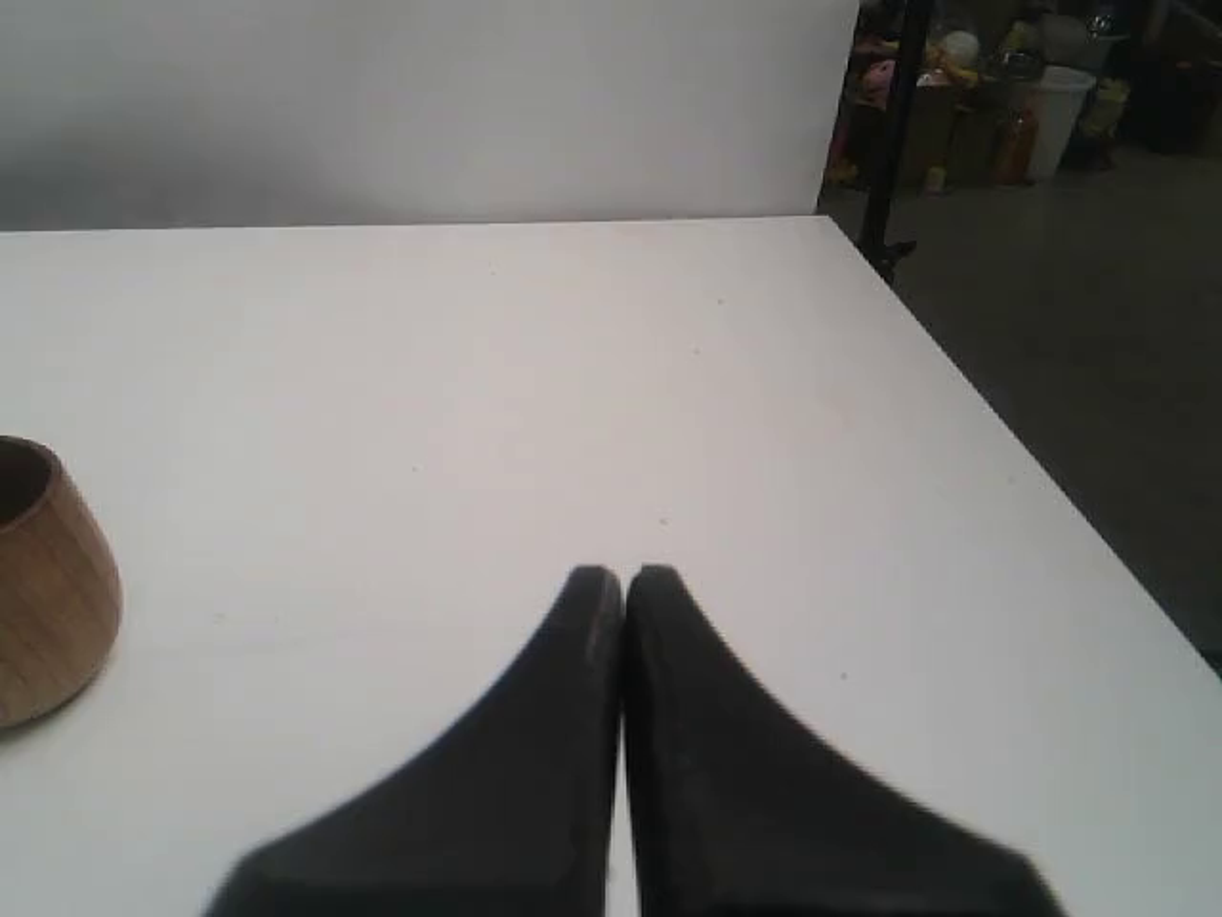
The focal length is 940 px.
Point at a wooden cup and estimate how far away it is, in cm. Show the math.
Pixel: (48, 583)
Opposite edges: (61, 465), (61, 707)
Apparent size = 707 - 465 = 242 px
Actual size ≈ 8.0 cm
Distance = focal length · actual size / apparent size = 940 · 8.0 / 242 = 31.1 cm
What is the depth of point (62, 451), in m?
0.441
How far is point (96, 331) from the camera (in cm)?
53.5
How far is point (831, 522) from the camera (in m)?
0.423
